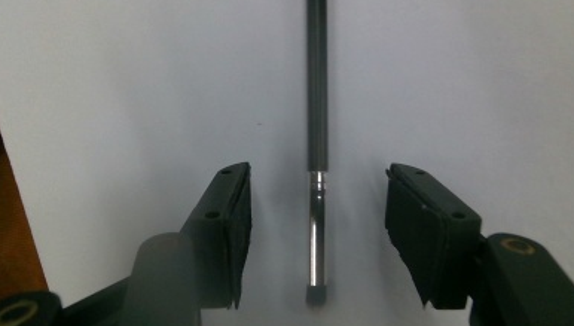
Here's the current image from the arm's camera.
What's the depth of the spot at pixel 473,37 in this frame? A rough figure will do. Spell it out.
Eleven centimetres
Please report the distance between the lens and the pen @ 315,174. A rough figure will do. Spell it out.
Twelve centimetres
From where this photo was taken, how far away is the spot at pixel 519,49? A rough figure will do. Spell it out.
Eleven centimetres
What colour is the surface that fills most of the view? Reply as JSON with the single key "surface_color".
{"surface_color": "white"}
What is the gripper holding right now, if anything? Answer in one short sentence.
The gripper isn't holding anything.
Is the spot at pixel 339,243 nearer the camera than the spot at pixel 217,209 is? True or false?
False
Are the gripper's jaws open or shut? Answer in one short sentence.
The jaws are open.
